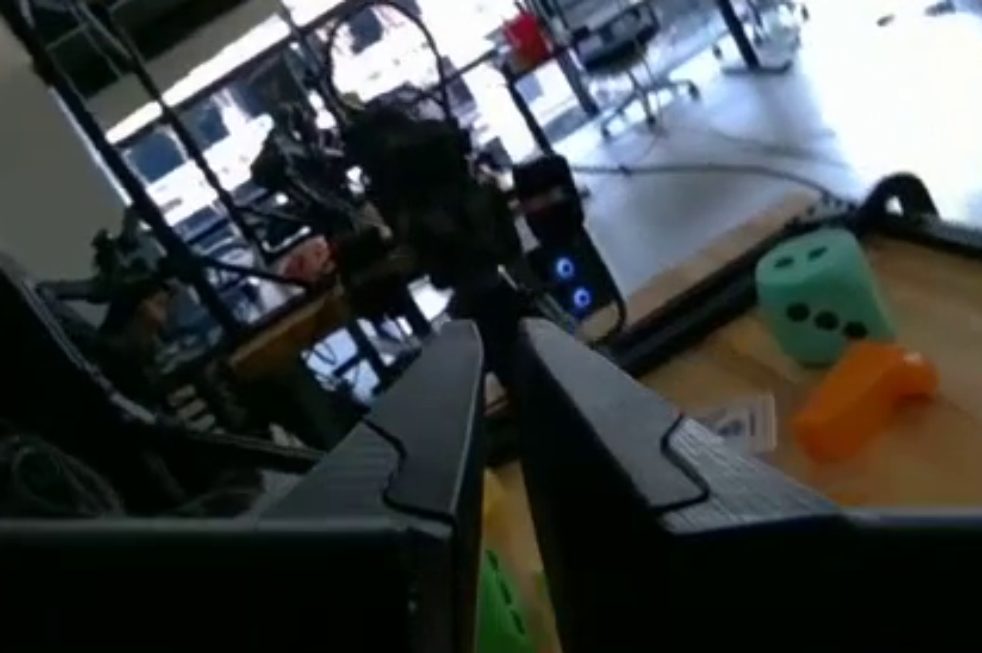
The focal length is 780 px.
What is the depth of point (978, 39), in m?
3.51
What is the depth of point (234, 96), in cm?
450.5
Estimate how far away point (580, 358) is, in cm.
9.1
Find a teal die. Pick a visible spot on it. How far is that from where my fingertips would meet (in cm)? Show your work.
Where the fingertips would meet: pixel (516, 366), depth: about 10.9 cm
Teal die: pixel (818, 294), depth: about 61.0 cm
Forward = object depth - fingertip depth = 61.0 - 10.9 = 50.1 cm
Right of the fingertips: about 28.6 cm
Down from the fingertips: about 3.0 cm
Distance = sqrt(forward^2 + right^2 + down^2) = sqrt(50.1^2 + 28.6^2 + 3.0^2) = 57.8 cm
